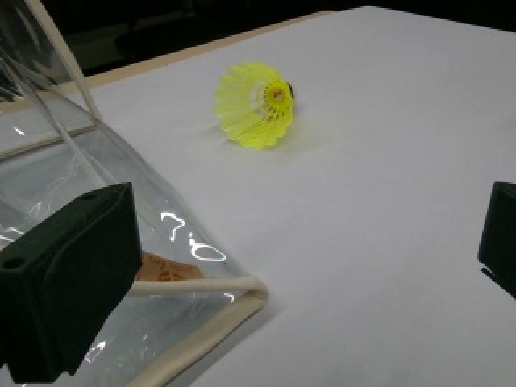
estimated depth of the yellow shuttlecock: 0.282 metres
the yellow shuttlecock width: 0.063 metres
